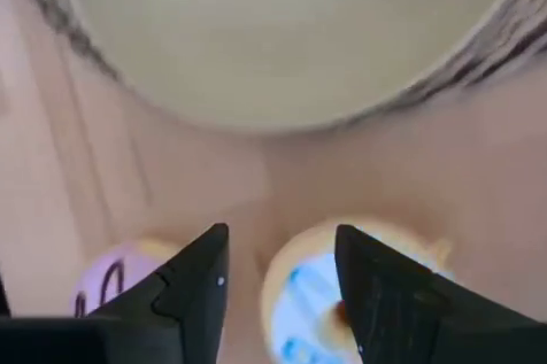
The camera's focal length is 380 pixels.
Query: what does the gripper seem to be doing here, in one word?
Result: grasping
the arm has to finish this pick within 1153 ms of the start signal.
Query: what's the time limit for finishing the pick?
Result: 1153 ms
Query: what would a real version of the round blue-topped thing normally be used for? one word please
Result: eating
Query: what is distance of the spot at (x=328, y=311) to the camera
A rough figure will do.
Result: 163 millimeters
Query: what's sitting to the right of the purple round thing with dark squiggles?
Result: a round thing with light blue topping is to the right of it.
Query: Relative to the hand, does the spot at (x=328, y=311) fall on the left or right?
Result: Right
